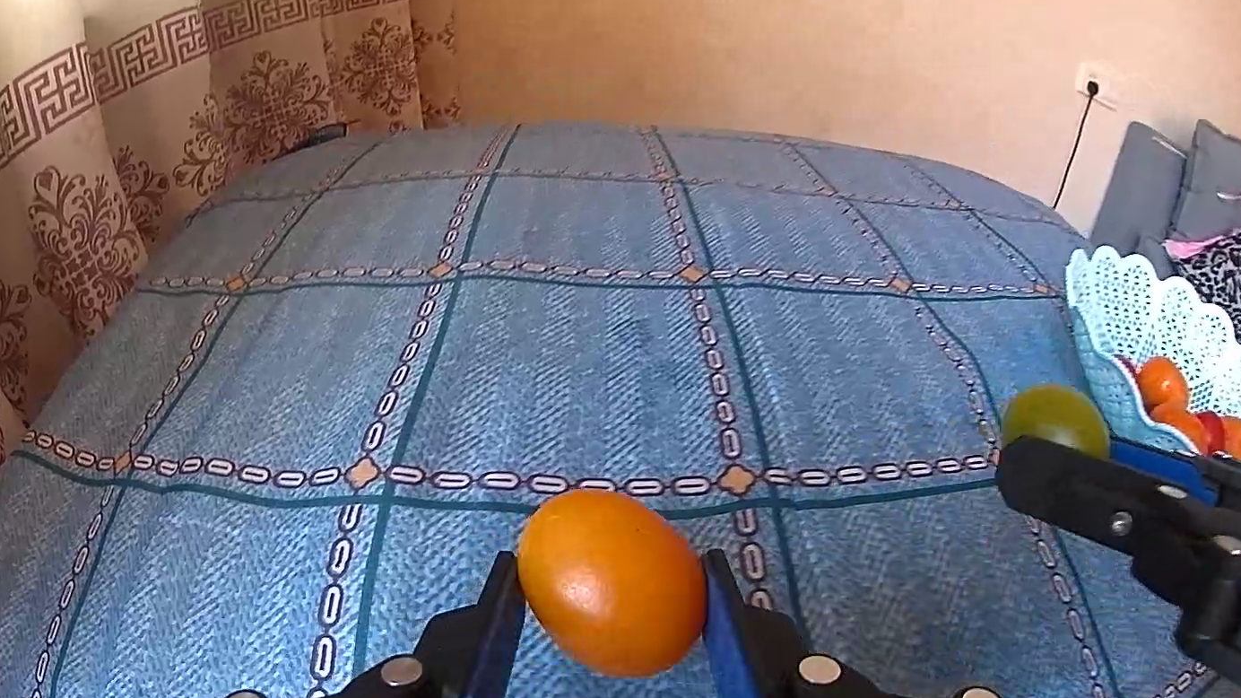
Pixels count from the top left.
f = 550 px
[request] Relative to where the blue chequered cloth at [334, 396] is, is the orange fruit at [613, 583] closer to the lens or farther from it? Return JSON.
[reply] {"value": "closer"}
[request] From the orange fruit at [613, 583], which vertical direction in the image leads to the green tomato at [1056, 413]? Say up or down. Return JSON.
[reply] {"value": "up"}
[request] Looking at the gripper camera image, is the orange fruit at [613, 583] wider than 3 centimetres? Return JSON.
[reply] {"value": true}
[request] The direction from the orange fruit at [613, 583] to the blue chequered cloth at [334, 396] in the image: down or up? Return JSON.
[reply] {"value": "up"}
[request] Would moving the green tomato at [1056, 413] left or right bring it to the horizontal centre of the image? Return JSON.
[reply] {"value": "left"}
[request] In camera depth, does carrying the green tomato at [1056, 413] to the blue chequered cloth at [334, 396] take it farther from the lens or closer to the lens? Return JSON.
[reply] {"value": "farther"}
[request] When the orange fruit at [613, 583] is moved to the green tomato at [1056, 413], does it go right or left in the photo? Return JSON.
[reply] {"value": "right"}
[request] Horizontal direction for moving the orange fruit at [613, 583] to the blue chequered cloth at [334, 396]? (left/right)
Return JSON.
[reply] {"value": "left"}
